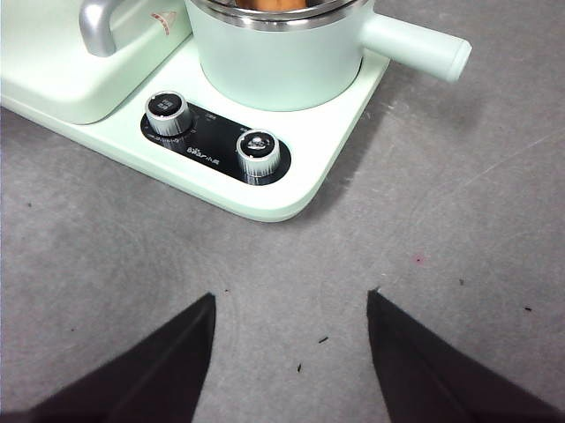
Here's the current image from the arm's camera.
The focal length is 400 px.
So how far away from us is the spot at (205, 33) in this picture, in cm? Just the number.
31.0
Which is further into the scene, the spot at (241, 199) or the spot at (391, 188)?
spot at (391, 188)
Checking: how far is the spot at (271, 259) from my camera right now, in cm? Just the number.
33.6
